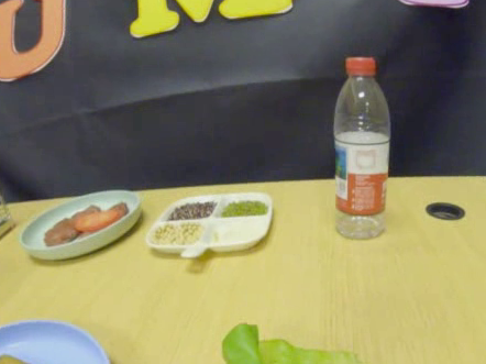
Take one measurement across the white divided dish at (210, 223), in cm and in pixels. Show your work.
Actual span ≈ 17.9 cm
Edges: (147, 234), (273, 215)
Apparent span = √((273 − 147)² + (234 − 215)²) = 127 px
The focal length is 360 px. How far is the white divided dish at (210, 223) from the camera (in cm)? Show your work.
Distance from the camera = focal length × actual span ÷ apparent span = 360 × 17.9 ÷ 127 = 50.7 cm
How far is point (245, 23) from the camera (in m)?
0.606
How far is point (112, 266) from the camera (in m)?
0.427
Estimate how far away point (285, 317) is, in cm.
30.8
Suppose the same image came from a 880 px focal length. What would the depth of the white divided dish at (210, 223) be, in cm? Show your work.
Distance from the camera = focal length × actual span ÷ apparent span = 880 × 17.9 ÷ 127 = 124.0 cm
